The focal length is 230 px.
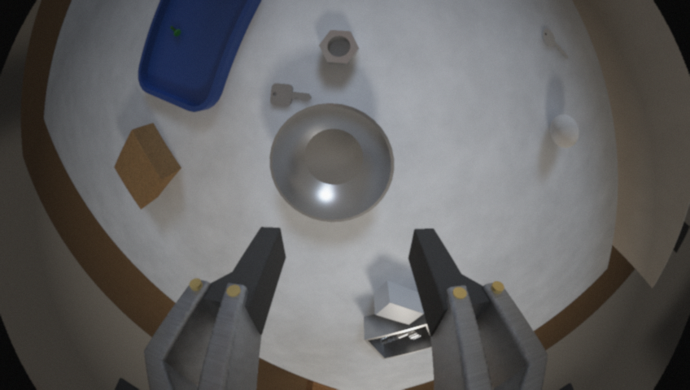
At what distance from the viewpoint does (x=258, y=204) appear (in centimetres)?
27.1

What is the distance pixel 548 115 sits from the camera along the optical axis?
197 millimetres

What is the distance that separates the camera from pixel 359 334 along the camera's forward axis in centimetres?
39.2

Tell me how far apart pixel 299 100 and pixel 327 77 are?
37 mm

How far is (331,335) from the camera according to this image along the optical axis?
1.310 feet

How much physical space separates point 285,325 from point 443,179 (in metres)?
0.392

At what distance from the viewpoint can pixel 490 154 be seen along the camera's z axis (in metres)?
0.228

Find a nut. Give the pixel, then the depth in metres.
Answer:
[334,37], 0.175 metres

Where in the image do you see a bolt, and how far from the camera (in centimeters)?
(176, 31), 16.3 centimeters

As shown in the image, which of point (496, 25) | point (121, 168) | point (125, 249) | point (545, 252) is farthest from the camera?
point (125, 249)

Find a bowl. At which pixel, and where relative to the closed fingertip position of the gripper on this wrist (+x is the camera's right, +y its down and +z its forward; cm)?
(331,162), offset (-1.5, -5.6, 14.1)

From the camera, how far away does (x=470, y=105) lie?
0.206m

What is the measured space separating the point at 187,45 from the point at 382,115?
0.245 meters

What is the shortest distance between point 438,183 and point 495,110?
0.111 meters

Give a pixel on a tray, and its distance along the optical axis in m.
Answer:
(194, 49), 0.184 m

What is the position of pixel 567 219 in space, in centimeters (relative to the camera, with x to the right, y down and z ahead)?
(39.1, 4.4, 26.0)

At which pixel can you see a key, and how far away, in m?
[286,94], 0.210 m

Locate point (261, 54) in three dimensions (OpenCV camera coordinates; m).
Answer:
(-0.086, -0.146, 0.193)

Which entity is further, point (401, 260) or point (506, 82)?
point (401, 260)

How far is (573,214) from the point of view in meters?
0.256

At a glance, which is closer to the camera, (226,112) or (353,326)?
(226,112)

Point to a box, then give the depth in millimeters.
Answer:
[397, 303], 283 millimeters

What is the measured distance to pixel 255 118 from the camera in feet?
0.735
